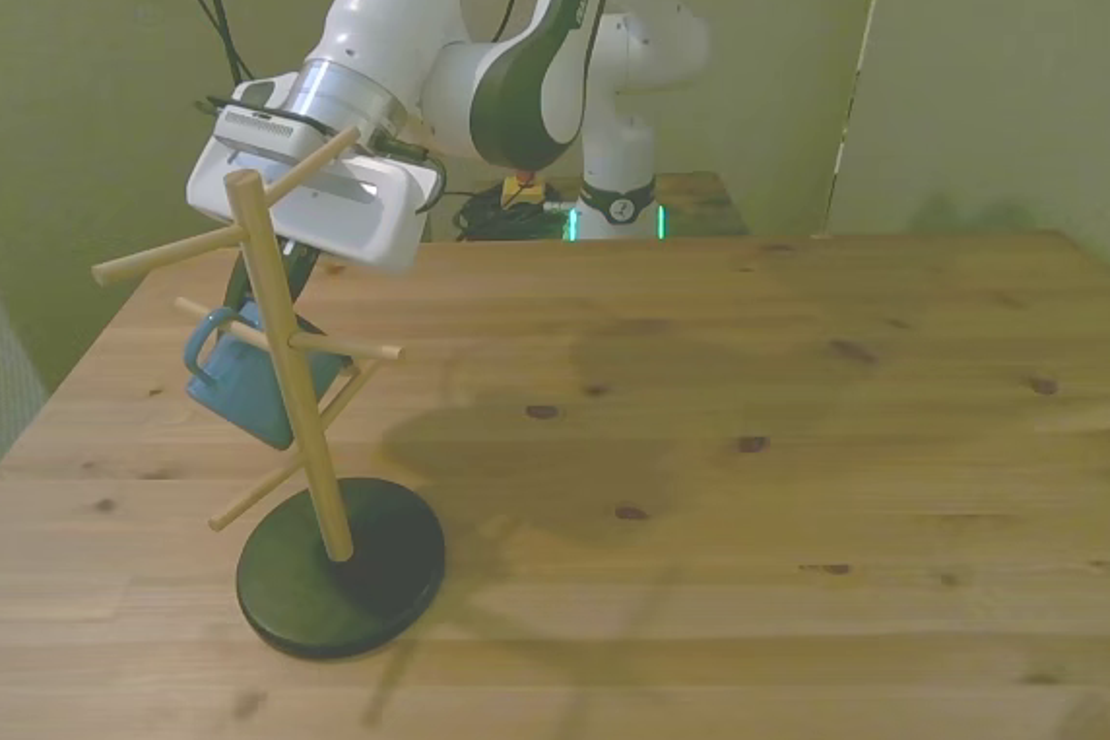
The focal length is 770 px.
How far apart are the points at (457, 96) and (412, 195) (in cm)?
13.1
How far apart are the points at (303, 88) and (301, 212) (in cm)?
8.9
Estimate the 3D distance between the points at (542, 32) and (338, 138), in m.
0.200
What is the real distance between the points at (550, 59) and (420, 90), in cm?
10.9
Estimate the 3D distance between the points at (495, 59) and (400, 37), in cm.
9.6
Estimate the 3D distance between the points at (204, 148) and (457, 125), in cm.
19.7
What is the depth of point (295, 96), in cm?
54.9
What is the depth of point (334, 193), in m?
0.540
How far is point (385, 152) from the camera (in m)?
0.555
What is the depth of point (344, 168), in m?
0.548
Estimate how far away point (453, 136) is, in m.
0.627
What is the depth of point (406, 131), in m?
0.650
